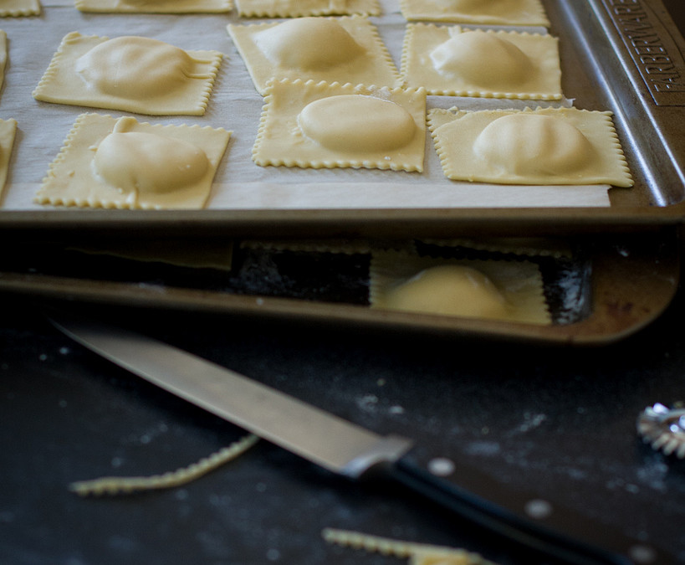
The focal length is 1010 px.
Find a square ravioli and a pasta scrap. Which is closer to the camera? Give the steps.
Square ravioli: at (530, 146), depth ≈ 36.8 cm
Pasta scrap: at (166, 477), depth ≈ 28.1 cm
Depths: 28.1 < 36.8
Answer: pasta scrap
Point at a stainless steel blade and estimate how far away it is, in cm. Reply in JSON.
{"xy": [241, 400], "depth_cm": 29.2}
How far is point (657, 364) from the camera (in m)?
0.317
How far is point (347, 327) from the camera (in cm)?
30.3
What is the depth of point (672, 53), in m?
0.417
